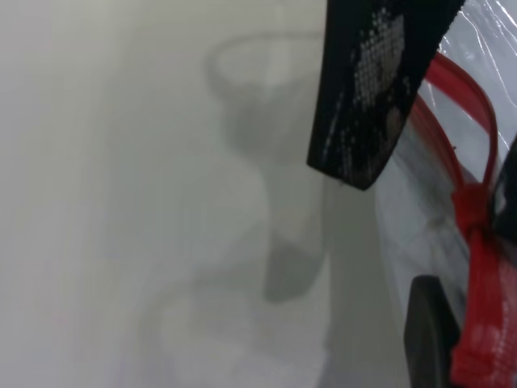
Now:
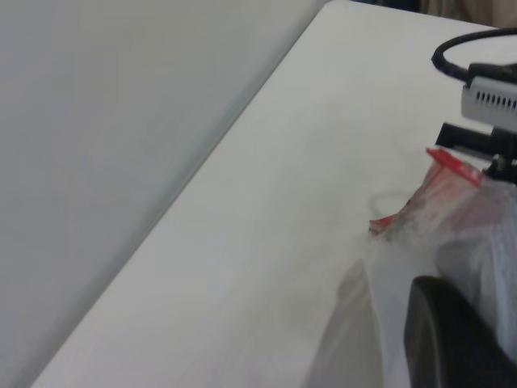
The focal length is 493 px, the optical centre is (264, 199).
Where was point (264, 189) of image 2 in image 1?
out of view
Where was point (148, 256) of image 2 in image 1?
out of view
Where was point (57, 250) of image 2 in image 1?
out of view
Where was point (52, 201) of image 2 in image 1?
out of view
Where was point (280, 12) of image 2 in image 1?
out of view
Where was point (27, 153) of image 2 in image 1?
out of view
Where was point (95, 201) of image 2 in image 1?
out of view
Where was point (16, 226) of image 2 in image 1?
out of view
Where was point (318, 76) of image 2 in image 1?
out of view
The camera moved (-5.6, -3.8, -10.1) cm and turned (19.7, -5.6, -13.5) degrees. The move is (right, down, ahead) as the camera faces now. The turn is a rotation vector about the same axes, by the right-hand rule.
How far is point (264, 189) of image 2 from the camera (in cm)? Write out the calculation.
Same point in image 1: out of view, so can't triangulate
Estimated depth ≈ 51.1 cm
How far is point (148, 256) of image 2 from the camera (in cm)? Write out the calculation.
Same point in image 1: out of view, so can't triangulate
Estimated depth ≈ 48.1 cm
